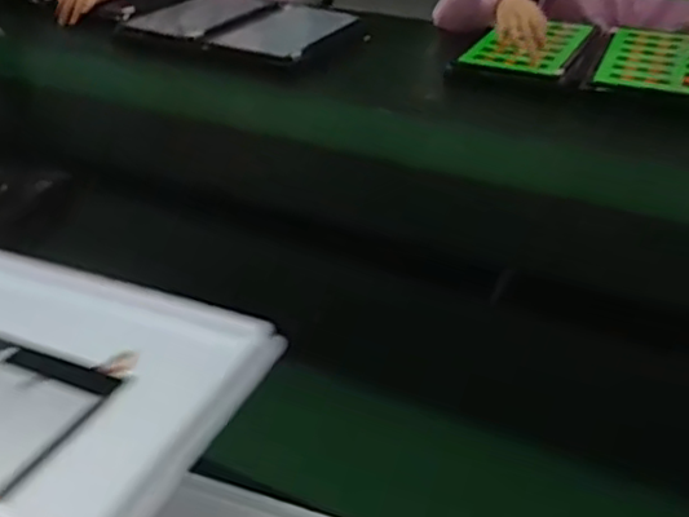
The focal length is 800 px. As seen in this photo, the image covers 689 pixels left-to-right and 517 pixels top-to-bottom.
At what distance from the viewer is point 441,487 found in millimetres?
1049

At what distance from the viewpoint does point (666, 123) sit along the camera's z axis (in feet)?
3.322

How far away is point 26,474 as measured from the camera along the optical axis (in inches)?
14.37

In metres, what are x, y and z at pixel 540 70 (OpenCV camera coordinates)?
(0.271, -0.259, 1.098)

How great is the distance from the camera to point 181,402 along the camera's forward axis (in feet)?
1.294

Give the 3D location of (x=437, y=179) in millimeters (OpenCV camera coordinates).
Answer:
(131, -112, 1124)

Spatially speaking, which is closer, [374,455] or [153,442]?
[153,442]

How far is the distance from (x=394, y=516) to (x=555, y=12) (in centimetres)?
89.8

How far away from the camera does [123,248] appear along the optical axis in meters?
1.190

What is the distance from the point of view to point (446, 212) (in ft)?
3.669

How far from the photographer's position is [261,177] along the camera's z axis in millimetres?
1191

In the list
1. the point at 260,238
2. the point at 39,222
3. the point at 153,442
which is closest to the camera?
the point at 153,442

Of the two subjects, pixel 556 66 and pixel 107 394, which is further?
pixel 556 66

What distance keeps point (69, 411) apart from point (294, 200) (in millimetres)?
803

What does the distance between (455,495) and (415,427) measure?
106mm

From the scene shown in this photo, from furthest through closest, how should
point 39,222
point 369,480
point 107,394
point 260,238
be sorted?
point 260,238 > point 369,480 > point 39,222 > point 107,394

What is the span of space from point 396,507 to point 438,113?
0.549m

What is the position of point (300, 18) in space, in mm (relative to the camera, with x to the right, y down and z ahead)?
(-77, -418, 1390)

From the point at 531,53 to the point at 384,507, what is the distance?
65.6cm

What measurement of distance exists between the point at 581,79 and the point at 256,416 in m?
0.647

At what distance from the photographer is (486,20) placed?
119.1cm

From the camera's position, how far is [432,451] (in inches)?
42.29

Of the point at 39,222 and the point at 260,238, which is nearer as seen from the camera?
the point at 39,222
